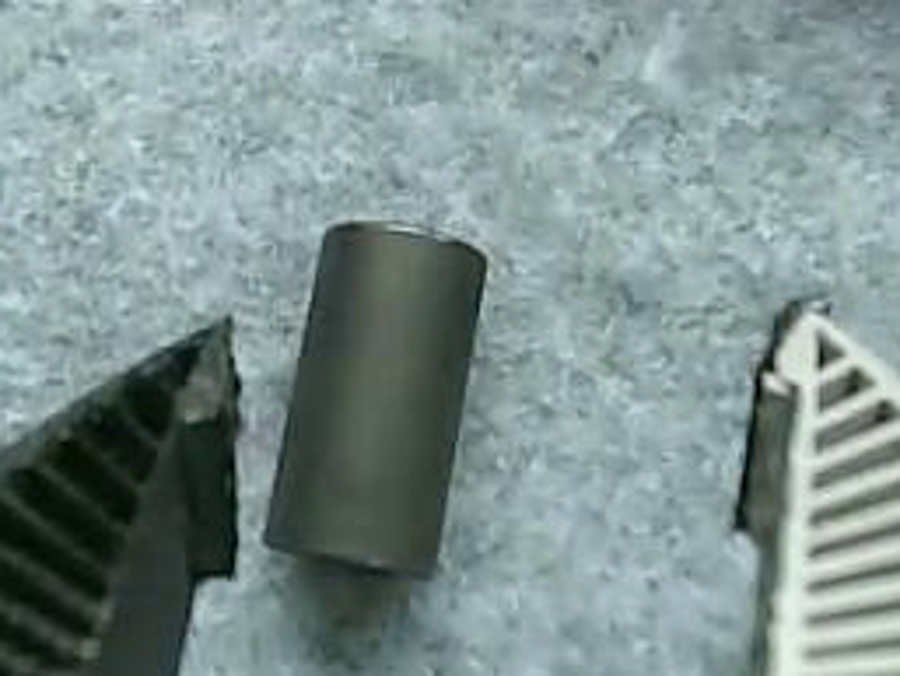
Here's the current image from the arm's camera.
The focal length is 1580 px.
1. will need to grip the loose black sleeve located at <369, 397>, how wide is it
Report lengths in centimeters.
Looks like 1.7 centimeters.
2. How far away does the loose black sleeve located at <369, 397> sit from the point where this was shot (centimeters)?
I'd say 15.7 centimeters.
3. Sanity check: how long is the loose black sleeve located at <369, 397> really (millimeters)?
I make the loose black sleeve located at <369, 397> about 34 millimeters.
